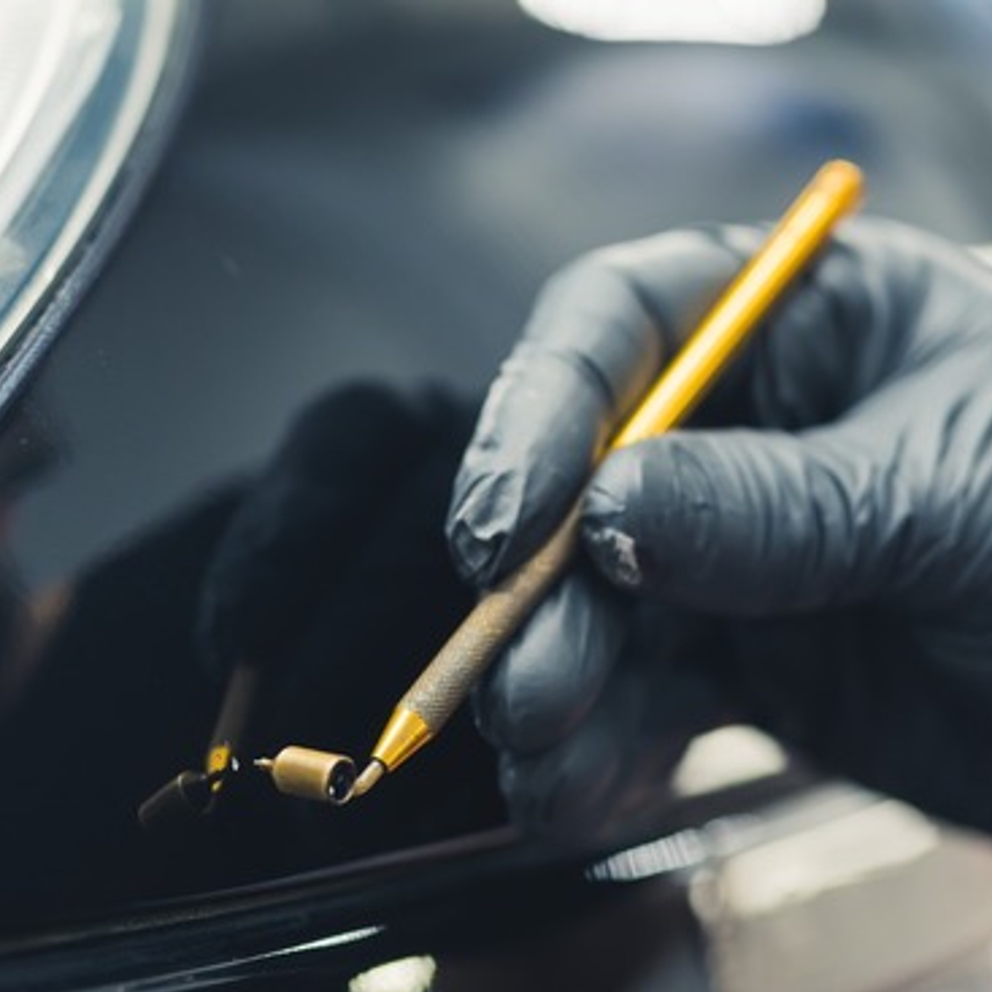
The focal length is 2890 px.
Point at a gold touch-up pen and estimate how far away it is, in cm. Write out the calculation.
Pixel: (636, 431)
Edges: (350, 798), (852, 166)
Size in pixels = √((852 − 350)² + (798 − 166)²) = 807 px
True size ≈ 13.2 cm
Depth = focal length × true size / size in pixels = 2890 × 13.2 / 807 = 47.3 cm
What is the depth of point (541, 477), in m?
0.437
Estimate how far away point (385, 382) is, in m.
0.444
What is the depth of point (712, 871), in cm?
49.9
